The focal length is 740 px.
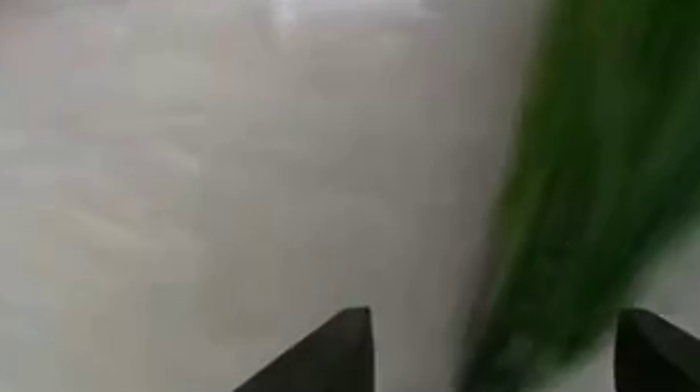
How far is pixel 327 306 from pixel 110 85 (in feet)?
0.162

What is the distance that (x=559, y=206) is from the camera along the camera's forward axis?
0.372 feet

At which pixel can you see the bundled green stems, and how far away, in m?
[605, 238], 0.113 m

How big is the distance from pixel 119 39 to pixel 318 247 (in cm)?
4.5

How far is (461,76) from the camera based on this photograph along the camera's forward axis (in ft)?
0.364

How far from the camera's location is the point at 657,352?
0.085 meters

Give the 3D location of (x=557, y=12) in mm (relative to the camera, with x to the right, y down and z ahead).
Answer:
(31, -28, 108)

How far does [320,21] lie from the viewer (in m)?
0.114

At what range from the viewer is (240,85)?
118 mm

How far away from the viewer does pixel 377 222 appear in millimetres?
118

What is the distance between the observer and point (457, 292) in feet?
0.384

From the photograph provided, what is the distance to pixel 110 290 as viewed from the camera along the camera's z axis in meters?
0.129

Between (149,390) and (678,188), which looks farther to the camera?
(149,390)

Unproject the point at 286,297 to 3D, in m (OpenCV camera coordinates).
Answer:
(-0.010, 0.017, 0.123)

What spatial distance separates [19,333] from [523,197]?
9.0cm
